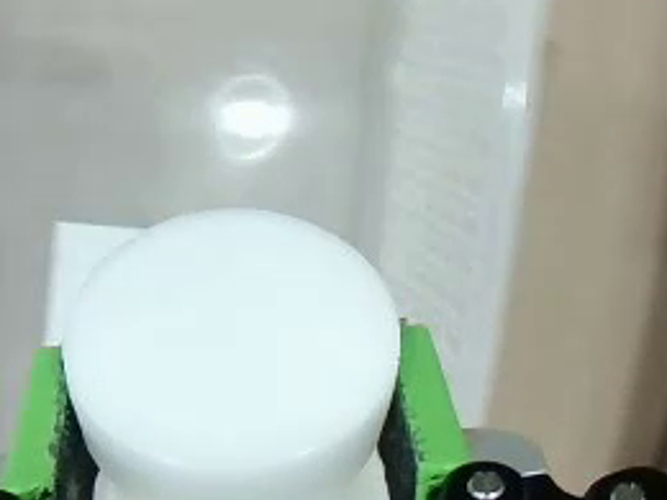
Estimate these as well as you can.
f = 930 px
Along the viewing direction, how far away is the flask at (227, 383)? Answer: 13.2 centimeters.
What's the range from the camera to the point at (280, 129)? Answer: 30.1 centimeters.
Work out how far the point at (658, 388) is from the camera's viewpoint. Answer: 38.3 centimeters.
